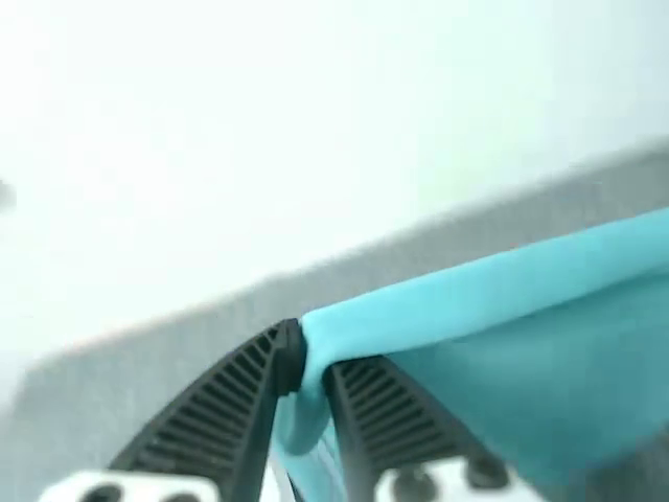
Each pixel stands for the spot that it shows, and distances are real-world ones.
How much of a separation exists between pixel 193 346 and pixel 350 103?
1.149 feet

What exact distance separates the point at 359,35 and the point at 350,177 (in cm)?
15.2

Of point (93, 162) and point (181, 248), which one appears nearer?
point (93, 162)

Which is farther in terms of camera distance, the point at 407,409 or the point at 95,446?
the point at 95,446

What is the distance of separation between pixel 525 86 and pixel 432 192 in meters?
0.148

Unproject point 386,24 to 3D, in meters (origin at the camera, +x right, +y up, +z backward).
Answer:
(0.048, 0.205, -0.426)

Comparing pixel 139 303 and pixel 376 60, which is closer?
pixel 376 60

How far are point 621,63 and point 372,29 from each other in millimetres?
262

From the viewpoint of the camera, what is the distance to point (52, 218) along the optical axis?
516mm

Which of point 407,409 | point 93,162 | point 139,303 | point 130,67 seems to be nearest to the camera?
point 407,409

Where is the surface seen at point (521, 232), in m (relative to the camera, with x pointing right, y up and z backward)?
(0.215, 0.022, -0.540)

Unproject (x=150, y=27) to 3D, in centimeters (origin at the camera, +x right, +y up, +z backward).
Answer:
(-15.5, 19.0, -40.0)

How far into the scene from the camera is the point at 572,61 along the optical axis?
0.473 m

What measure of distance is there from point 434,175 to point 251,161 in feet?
0.683

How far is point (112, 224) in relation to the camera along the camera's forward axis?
53.1 centimetres

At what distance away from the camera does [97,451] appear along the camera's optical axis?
528mm

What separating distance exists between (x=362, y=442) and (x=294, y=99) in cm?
42.1

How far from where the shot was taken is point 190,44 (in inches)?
16.33

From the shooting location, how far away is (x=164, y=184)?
0.506 meters

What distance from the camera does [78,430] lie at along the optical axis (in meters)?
0.560

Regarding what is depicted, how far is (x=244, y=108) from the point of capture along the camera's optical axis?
0.461 m

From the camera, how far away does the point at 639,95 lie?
0.506 meters

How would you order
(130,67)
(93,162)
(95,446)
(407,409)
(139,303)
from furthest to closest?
1. (139,303)
2. (95,446)
3. (93,162)
4. (130,67)
5. (407,409)
